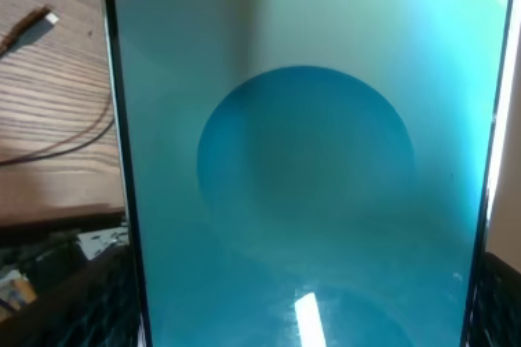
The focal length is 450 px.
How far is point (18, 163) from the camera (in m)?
0.411
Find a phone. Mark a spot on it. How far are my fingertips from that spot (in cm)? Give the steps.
Where the fingertips would meet: pixel (302, 272), depth ≈ 9.5 cm
Phone: pixel (313, 22), depth ≈ 7.6 cm
Forward = object depth − fingertip depth = 7.6 − 9.5 = -1.9 cm
Right of the fingertips ≈ 0.2 cm
Down from the fingertips ≈ -4.9 cm
Distance = √(forward² + right² + down²) = √((-1.9)² + 0.2² + (-4.9)²) = 5.3 cm
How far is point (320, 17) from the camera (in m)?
0.075
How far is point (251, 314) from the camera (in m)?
0.095
